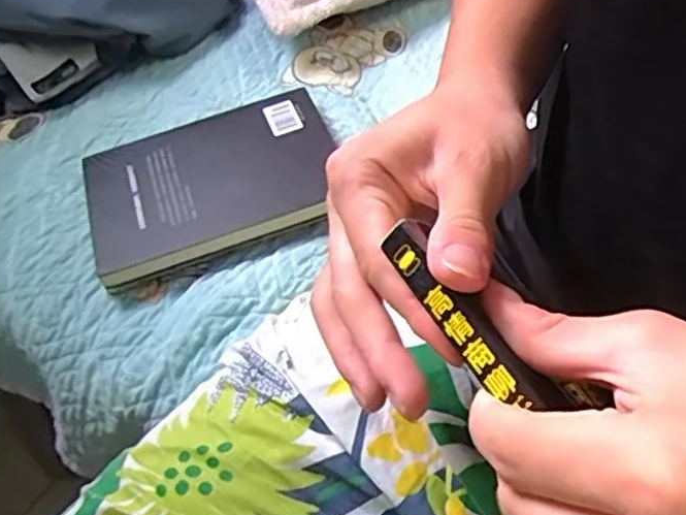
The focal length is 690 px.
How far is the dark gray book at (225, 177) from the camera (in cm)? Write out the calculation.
Endpoints: (90, 227), (335, 145)
Actual size ~ 21.9 cm
Apparent size = sqrt((335 - 90)**2 + (227 - 145)**2) = 258 px
Depth = focal length * actual size / apparent size = 690 * 21.9 / 258 = 58.6 cm
